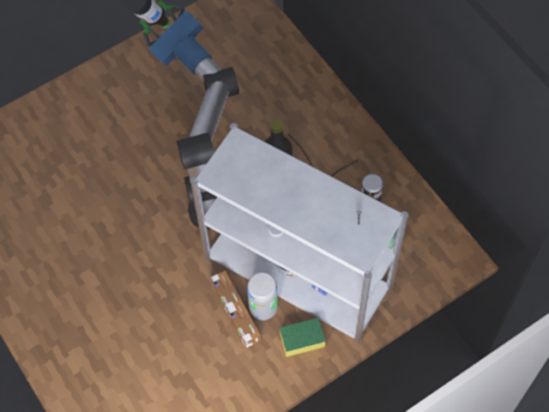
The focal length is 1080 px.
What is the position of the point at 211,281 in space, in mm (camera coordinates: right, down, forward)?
(-160, 192, 2742)

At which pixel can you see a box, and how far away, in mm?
(236, 309), 2678 mm

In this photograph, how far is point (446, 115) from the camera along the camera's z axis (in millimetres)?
2846

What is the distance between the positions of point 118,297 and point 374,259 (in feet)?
2.452

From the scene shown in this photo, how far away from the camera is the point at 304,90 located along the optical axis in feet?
9.872

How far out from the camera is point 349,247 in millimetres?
2336

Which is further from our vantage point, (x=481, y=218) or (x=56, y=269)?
(x=481, y=218)

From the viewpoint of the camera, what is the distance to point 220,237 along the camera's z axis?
2793 millimetres

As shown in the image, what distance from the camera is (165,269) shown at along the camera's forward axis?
2.772 m

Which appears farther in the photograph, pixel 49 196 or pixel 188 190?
pixel 49 196

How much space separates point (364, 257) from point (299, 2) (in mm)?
1247

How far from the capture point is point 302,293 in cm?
272.0

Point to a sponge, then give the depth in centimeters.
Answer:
(302, 336), 264.4 centimeters

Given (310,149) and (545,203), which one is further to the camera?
(310,149)

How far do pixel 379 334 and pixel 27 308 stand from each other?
34.99 inches

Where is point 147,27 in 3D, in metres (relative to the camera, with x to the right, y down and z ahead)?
(-0.327, -0.460, 2.796)

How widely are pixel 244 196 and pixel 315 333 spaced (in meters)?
0.448

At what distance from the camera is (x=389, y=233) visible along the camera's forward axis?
7.711 feet

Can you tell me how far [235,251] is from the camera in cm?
277.5
